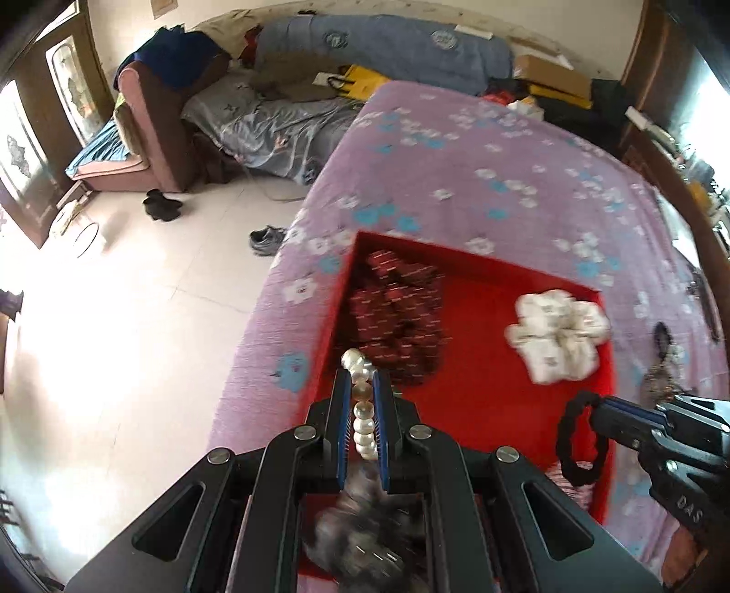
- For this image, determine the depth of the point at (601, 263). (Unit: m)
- 0.256 meters
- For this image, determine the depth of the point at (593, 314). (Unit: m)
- 0.178 meters
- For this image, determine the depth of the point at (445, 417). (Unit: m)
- 0.177 meters
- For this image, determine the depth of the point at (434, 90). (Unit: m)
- 0.443 meters
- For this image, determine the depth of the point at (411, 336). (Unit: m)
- 0.177 meters
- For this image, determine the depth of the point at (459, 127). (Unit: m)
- 0.366 meters
